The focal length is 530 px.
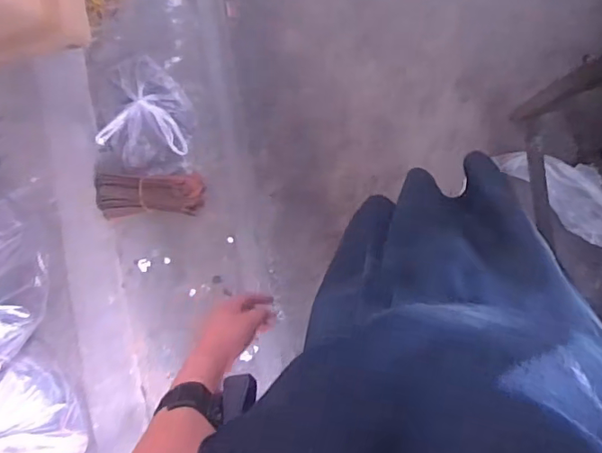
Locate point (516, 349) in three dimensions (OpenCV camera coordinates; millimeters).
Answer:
(129, 74, 303)

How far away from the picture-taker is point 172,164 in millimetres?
1214

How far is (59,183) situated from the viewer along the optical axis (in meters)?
1.142

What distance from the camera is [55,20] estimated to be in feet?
3.188

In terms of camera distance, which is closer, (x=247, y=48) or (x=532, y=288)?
(x=532, y=288)

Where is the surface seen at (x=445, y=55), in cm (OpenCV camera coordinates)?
(35.5, -41.6, 126.2)

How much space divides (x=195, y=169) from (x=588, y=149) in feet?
3.005

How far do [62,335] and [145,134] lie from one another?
0.439 meters

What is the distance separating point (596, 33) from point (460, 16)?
32.7 cm

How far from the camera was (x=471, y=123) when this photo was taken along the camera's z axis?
1.260 metres

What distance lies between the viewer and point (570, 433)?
0.221m

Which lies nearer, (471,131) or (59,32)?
(59,32)

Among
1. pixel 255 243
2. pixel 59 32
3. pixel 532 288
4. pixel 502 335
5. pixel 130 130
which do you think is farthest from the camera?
pixel 255 243

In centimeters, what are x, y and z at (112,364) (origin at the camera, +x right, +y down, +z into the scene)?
(-38.9, 28.9, 114.2)

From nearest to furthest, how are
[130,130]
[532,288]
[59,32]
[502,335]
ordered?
[502,335] → [532,288] → [59,32] → [130,130]

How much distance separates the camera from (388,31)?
129.4cm

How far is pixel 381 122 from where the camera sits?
1.332 meters

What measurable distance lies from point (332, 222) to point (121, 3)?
0.702 meters

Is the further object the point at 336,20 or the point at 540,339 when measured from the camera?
the point at 336,20

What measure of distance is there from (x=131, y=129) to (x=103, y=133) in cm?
7.0

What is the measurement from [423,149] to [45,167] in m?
0.840

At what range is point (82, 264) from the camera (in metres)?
1.207

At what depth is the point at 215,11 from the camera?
1299 mm
